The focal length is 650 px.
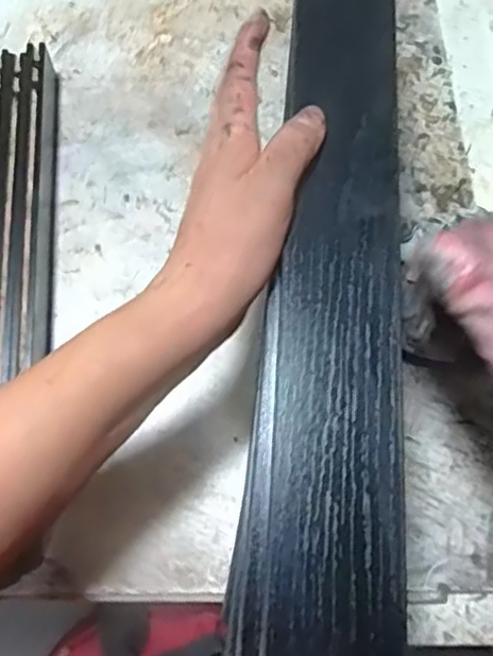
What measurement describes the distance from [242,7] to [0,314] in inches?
13.82

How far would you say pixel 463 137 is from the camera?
0.56 metres

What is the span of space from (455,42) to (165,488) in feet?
1.52

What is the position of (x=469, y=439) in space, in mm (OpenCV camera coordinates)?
(152, 74, 488)

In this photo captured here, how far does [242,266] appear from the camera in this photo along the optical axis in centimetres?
27.4

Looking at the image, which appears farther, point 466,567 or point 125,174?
point 125,174

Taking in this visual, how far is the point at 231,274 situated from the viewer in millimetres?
274

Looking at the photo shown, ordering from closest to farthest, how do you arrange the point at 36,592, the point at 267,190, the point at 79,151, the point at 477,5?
the point at 267,190, the point at 36,592, the point at 79,151, the point at 477,5

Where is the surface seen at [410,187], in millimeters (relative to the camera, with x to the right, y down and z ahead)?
(130, -115, 529)

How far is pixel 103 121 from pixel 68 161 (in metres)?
0.05

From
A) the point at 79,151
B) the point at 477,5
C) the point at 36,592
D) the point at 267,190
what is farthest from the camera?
the point at 477,5

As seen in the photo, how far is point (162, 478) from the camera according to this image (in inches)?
18.56

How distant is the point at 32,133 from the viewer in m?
0.47

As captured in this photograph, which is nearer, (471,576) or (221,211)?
(221,211)

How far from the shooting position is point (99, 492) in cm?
46.6

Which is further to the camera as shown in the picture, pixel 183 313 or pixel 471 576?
pixel 471 576

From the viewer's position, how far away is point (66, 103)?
53.7cm

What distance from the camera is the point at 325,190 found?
0.29m

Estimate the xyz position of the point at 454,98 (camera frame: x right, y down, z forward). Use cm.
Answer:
(18.2, -20.4, 57.3)

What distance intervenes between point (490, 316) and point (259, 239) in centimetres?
9.4

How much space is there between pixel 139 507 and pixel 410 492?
186mm

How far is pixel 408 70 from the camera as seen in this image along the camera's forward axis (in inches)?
22.04

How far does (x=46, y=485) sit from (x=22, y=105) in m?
0.32
